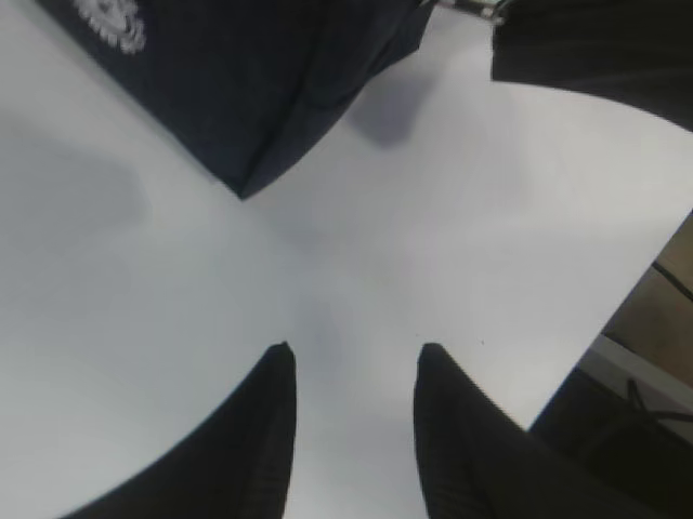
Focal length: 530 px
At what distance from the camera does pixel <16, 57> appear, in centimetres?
23.0
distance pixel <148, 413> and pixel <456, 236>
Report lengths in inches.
6.7
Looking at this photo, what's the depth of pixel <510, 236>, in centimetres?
27.6
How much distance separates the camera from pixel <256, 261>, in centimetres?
25.2
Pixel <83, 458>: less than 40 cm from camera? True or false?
True
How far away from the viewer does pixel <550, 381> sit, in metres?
0.281
